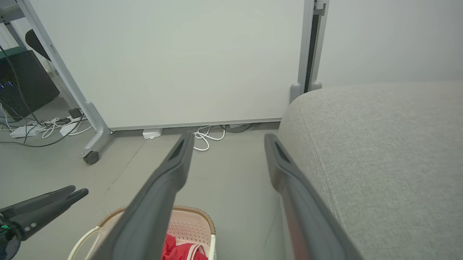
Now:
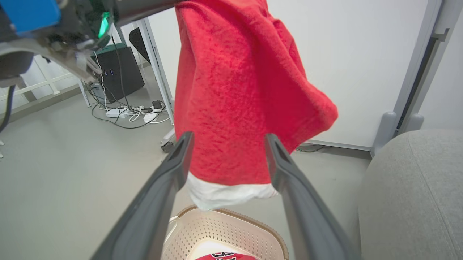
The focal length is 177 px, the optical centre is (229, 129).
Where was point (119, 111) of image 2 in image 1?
[26, 129]
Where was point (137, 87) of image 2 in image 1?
[51, 98]
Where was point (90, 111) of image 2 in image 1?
out of view
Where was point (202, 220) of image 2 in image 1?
hidden
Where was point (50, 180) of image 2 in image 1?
out of view
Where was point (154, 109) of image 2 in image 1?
[72, 118]
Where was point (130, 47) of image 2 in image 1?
[32, 52]
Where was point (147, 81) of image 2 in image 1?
[63, 88]
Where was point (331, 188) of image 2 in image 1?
[261, 160]
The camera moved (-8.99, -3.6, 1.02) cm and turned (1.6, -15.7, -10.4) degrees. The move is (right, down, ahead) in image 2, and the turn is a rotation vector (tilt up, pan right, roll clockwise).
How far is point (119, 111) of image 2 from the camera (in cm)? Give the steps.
In image 1: (26, 129)
Lens distortion: too large to triangulate
Depth: about 148.4 cm
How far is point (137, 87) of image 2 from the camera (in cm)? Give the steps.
In image 1: (51, 98)
Lens distortion: too large to triangulate
Depth: about 217.6 cm
